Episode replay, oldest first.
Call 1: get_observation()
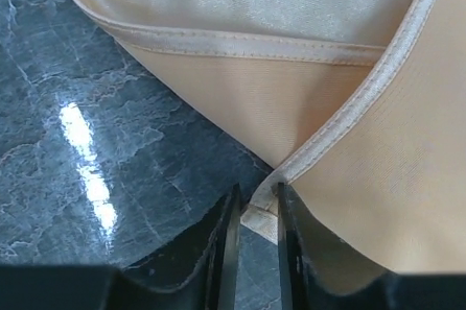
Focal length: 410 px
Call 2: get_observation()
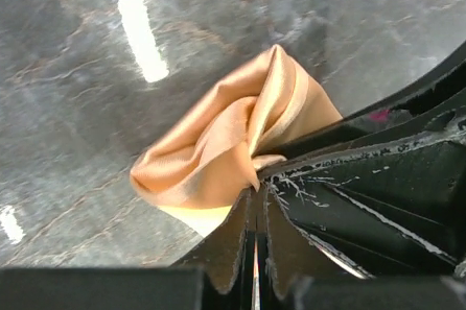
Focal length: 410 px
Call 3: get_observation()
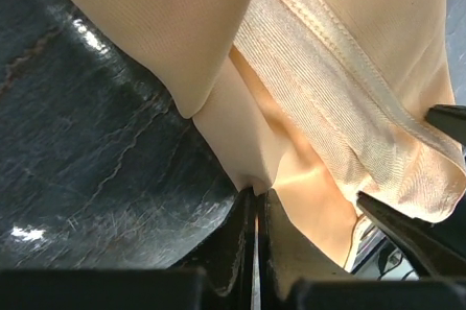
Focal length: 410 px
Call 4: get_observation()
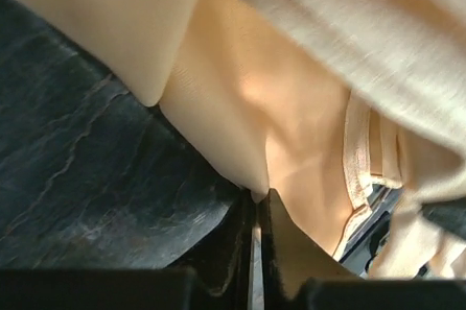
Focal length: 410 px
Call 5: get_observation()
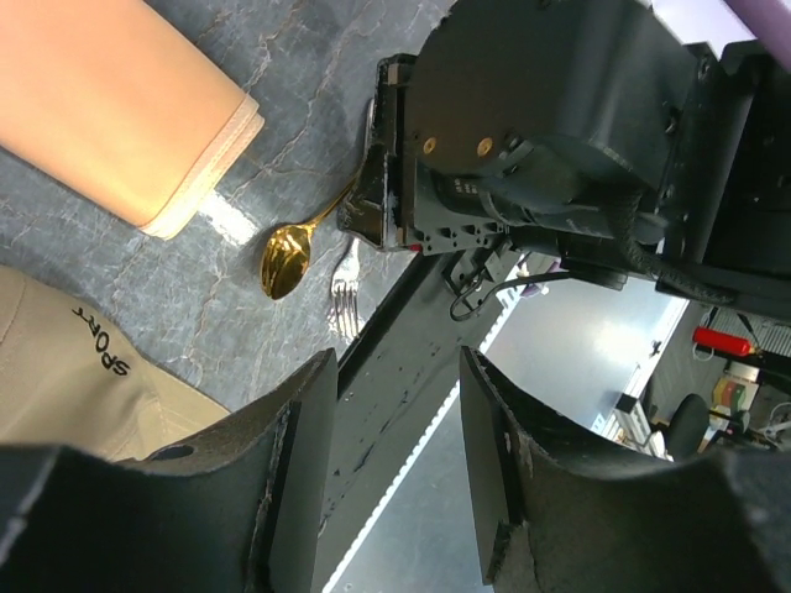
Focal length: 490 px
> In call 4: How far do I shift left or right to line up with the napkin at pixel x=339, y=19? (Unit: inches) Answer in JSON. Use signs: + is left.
{"left_in": -0.7}
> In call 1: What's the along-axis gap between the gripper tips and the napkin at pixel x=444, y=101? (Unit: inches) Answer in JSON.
{"answer_in": 1.2}
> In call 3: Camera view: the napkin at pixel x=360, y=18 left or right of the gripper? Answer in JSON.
{"answer": "right"}
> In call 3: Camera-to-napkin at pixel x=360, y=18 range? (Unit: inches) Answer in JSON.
{"answer_in": 5.2}
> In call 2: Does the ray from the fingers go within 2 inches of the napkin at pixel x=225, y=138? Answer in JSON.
{"answer": true}
